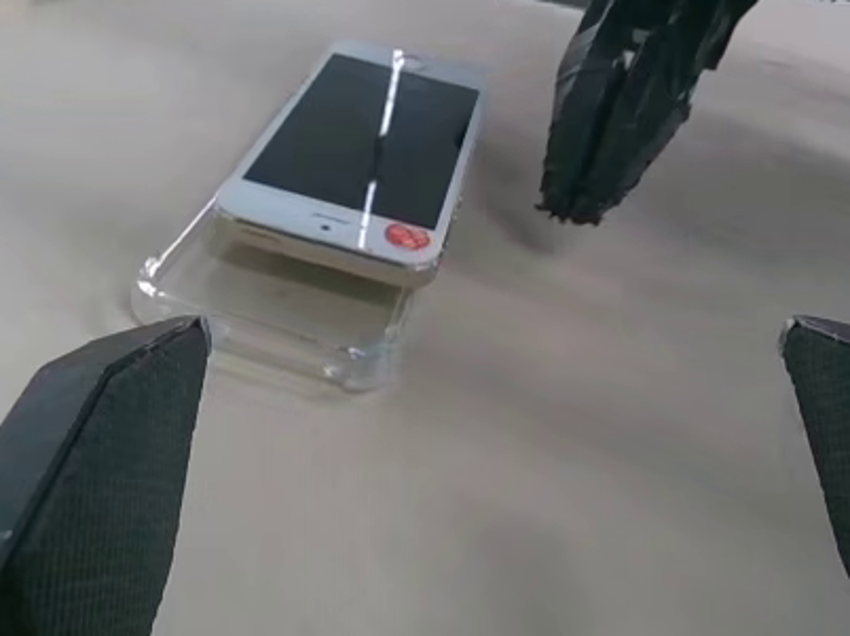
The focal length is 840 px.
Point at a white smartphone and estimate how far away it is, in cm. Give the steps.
Location: (345, 184)
Endpoints: (267, 128), (462, 185)
Size in the image = √((462 − 267)² + (185 − 128)²) = 203 px
Physical size ≈ 5.9 cm
Depth = focal length × physical size ÷ size in the image = 840 × 5.9 ÷ 203 = 24.4 cm
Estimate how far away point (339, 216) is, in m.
0.212
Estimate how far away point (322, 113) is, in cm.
25.5
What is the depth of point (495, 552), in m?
0.158
